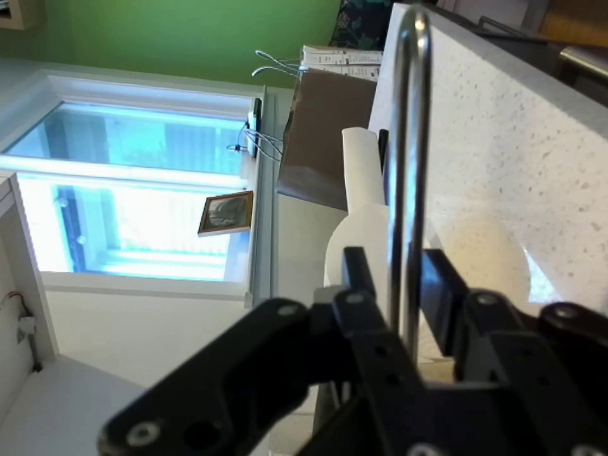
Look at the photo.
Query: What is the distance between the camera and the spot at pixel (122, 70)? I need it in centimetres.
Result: ~219.7 cm.
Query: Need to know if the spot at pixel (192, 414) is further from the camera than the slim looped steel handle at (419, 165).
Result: Nope.
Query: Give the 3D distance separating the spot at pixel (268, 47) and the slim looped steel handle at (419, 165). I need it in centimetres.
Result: ~227.2 cm.
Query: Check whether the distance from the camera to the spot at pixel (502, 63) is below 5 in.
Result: Nope.
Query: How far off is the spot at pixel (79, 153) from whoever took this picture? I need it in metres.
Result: ~2.037 m.
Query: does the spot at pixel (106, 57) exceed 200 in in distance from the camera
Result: Nope.
